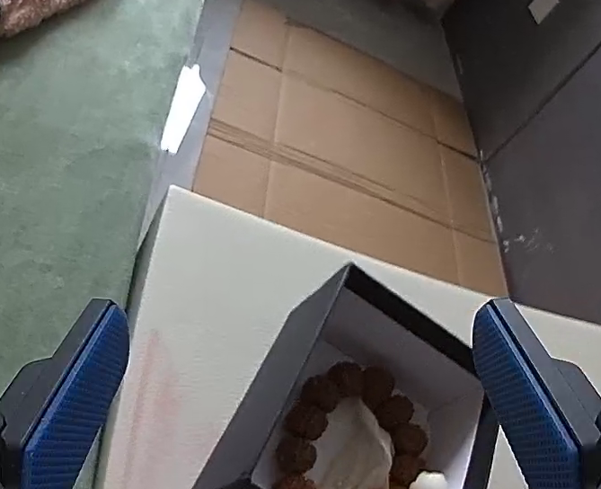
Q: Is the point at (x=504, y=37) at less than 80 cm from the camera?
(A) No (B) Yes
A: (A)
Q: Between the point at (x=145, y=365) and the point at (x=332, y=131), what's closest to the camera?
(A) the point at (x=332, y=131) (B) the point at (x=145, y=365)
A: (B)
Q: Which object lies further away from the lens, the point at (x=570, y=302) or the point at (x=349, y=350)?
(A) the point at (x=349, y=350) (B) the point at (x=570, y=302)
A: (B)
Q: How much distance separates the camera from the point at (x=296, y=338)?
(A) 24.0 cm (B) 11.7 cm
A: (A)
